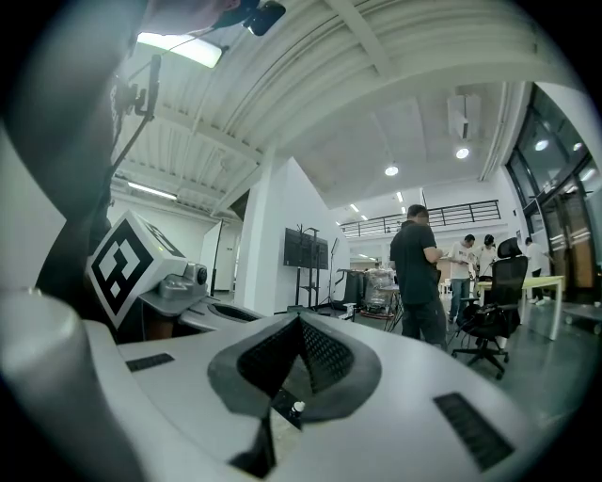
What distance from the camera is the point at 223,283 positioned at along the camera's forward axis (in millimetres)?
4052

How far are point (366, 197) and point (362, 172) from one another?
1450 millimetres

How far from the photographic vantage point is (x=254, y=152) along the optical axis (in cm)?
175.7

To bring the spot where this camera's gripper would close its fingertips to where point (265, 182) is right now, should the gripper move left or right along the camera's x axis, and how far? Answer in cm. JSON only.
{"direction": "left", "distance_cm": 39.0}

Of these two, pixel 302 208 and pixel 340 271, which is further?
pixel 340 271

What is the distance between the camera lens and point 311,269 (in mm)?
2592

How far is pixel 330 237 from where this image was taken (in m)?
3.72

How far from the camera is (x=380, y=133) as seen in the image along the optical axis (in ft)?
11.34

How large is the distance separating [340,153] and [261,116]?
4.15 metres

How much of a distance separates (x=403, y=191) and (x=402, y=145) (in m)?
2.34

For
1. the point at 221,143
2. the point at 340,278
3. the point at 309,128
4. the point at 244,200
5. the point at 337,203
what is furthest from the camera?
the point at 337,203

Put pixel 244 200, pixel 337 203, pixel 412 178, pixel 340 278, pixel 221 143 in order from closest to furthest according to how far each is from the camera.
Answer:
pixel 221 143 → pixel 244 200 → pixel 340 278 → pixel 412 178 → pixel 337 203

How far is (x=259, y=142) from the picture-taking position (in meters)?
1.68

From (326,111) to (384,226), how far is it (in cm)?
575.5

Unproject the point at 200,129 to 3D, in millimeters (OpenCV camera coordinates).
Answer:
(-1229, -1396, 1247)

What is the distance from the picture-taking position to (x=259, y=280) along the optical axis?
127.9 centimetres

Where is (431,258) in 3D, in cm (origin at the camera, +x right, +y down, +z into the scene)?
(90.2, 10.6, 77.7)

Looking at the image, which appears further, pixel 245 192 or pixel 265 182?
pixel 245 192

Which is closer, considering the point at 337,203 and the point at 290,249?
the point at 290,249

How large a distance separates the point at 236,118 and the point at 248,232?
1.54 meters

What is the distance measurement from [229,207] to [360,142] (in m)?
4.53

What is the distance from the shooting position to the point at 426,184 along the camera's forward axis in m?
4.58

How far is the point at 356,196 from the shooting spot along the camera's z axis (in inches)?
254.95

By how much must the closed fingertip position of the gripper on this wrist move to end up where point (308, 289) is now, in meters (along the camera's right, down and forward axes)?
(0.135, 0.787, 2.388)

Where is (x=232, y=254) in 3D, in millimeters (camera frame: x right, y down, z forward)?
(-2221, 379, 4361)

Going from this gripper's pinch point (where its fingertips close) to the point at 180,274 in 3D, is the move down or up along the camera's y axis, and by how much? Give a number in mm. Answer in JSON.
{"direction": "up", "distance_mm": 24}

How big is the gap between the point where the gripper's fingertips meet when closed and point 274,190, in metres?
1.55
